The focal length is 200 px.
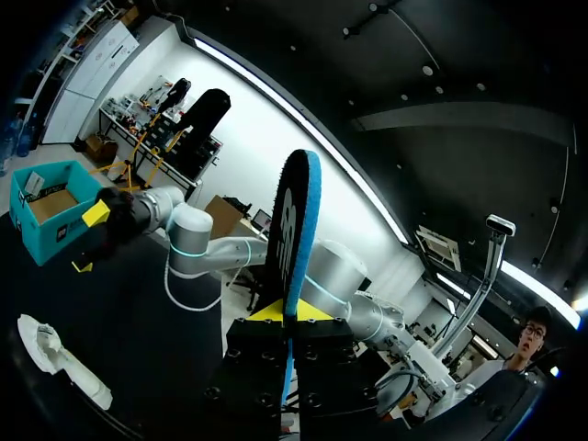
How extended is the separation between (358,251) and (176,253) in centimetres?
423.7

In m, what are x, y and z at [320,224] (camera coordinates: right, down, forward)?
(0.541, -0.015, 3.721)

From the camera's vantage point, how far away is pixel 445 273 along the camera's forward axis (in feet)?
11.600

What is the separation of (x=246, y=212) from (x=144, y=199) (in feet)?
9.319

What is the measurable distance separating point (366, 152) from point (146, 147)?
3.599 m

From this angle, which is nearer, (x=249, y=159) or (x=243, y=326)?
(x=243, y=326)

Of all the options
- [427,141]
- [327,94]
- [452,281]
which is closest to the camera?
[427,141]

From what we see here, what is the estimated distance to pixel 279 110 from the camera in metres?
2.917

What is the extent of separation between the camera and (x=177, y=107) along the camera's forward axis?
7.622 ft

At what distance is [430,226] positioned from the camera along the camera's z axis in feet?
11.725

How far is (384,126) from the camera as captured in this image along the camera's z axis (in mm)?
2176

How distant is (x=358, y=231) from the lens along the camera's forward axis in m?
4.063

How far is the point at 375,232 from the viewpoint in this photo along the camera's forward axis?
4.229m

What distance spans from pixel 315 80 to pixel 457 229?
12.814ft

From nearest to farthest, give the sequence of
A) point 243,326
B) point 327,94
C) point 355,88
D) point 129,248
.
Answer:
point 243,326, point 129,248, point 355,88, point 327,94

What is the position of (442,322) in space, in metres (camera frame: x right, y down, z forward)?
(4.915, 3.191, 4.311)

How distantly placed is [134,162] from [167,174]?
69.6 cm

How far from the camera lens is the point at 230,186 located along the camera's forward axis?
9.918 feet

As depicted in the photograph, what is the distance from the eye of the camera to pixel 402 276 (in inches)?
176.57

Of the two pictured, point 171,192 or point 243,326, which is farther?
point 171,192

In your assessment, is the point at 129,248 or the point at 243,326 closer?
the point at 243,326

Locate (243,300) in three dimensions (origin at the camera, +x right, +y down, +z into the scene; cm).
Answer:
(-65.0, 100.0, 238.2)

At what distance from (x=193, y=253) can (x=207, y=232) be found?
59mm
